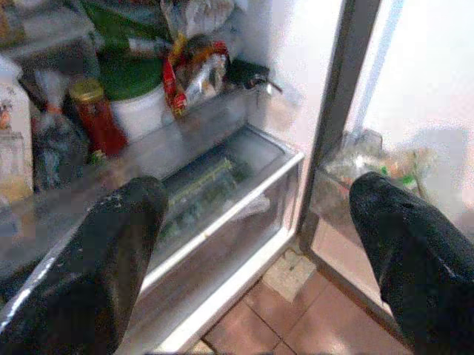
The red-filled jar should sit in the middle of the final image. Trimming is not allowed, only adding canvas: which side, right or left?
Answer: left
Would the horizontal pixel coordinate of the centre be larger than that of the red-filled jar?
Answer: yes
